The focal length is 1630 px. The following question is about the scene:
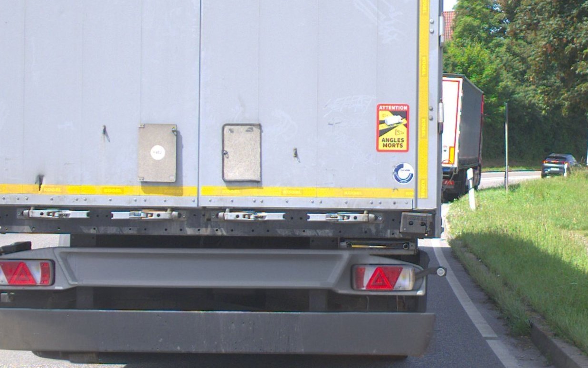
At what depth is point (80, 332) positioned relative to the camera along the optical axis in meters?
8.71

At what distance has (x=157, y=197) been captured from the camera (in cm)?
854

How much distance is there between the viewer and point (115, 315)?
9.34 metres

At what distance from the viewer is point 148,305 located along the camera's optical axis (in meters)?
9.58

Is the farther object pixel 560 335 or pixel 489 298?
pixel 489 298

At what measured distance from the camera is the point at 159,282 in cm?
879

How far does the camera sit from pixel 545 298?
1375 centimetres

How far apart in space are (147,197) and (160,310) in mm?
1295

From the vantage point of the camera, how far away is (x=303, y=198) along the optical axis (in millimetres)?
8491

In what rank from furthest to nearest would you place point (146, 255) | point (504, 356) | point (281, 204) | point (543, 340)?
point (543, 340)
point (504, 356)
point (146, 255)
point (281, 204)

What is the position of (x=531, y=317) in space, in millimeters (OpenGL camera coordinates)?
(1911, -1068, -13086)

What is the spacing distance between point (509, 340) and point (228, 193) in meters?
4.74

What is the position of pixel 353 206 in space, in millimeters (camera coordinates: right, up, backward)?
(313, -118, -8568)

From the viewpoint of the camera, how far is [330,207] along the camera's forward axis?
8648mm

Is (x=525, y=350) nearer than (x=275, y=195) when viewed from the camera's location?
No

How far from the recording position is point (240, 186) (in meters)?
8.80

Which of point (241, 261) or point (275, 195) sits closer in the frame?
point (275, 195)

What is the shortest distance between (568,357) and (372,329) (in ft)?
9.08

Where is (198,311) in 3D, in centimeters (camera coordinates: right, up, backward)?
(-54, -72, -927)

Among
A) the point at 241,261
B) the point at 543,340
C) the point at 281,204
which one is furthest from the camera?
the point at 241,261

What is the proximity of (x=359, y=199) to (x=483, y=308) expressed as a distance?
7243mm

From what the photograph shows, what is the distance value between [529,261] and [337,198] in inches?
396

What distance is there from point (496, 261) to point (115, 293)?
1067 cm
